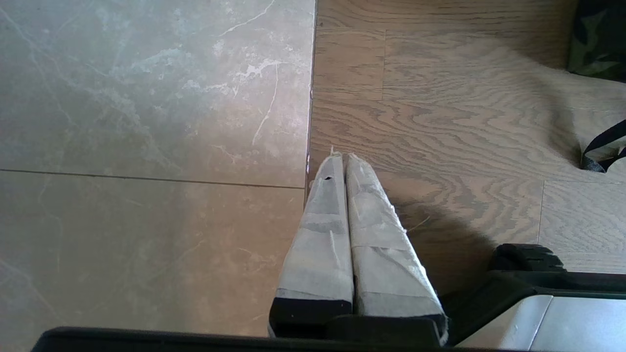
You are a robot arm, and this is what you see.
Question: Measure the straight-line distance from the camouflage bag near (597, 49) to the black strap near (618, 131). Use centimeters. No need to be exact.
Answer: 15

